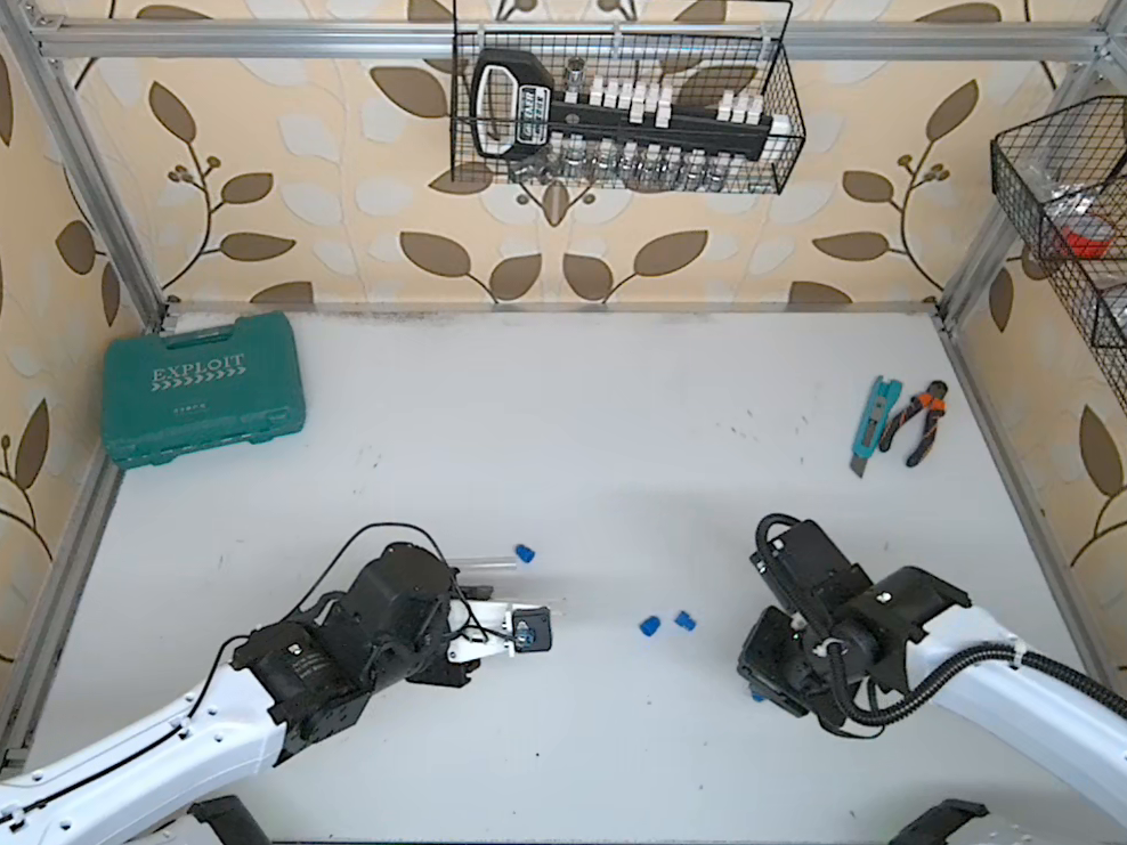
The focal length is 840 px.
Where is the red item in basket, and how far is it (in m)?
(1087, 236), 0.820 m
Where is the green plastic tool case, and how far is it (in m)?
(178, 391), 1.074 m
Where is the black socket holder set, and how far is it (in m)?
(516, 111), 0.863 m
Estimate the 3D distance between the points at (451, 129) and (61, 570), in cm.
70.9
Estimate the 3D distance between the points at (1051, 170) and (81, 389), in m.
1.148
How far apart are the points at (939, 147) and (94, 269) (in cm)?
110.6
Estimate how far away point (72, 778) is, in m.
0.473
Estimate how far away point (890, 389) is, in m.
1.122
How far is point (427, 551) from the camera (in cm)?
65.0
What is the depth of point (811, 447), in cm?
108.3
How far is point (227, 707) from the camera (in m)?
0.539
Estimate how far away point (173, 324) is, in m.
1.222
